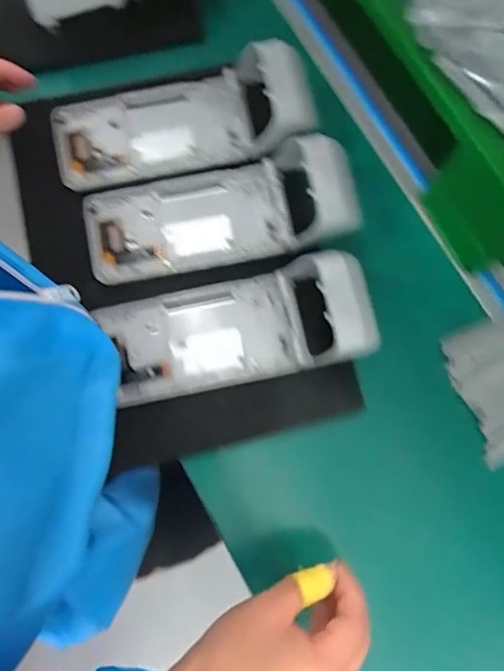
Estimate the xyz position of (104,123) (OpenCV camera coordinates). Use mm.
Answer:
(-134, -193, 416)

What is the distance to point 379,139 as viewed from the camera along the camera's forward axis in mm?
435

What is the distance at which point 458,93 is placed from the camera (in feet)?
1.053

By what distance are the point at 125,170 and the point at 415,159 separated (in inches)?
10.67

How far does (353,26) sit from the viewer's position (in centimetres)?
44.0

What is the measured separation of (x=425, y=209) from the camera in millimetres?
419

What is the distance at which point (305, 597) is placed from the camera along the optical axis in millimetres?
288

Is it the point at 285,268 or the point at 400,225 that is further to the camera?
the point at 400,225

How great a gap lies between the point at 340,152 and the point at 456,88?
0.294 ft

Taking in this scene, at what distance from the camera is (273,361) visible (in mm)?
376

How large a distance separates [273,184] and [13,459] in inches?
11.48

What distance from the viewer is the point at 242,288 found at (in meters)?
0.388

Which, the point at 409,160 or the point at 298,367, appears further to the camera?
the point at 409,160

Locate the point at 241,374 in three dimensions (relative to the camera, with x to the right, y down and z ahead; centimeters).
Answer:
(-0.9, 3.1, 37.3)

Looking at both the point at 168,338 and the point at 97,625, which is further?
the point at 97,625

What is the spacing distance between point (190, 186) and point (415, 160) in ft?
0.707

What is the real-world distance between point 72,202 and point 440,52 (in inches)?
13.19

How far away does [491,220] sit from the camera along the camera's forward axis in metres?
0.362

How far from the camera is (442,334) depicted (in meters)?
0.403

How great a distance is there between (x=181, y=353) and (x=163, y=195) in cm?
14.1

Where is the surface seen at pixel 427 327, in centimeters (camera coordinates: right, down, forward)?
(15.5, -0.7, 40.5)
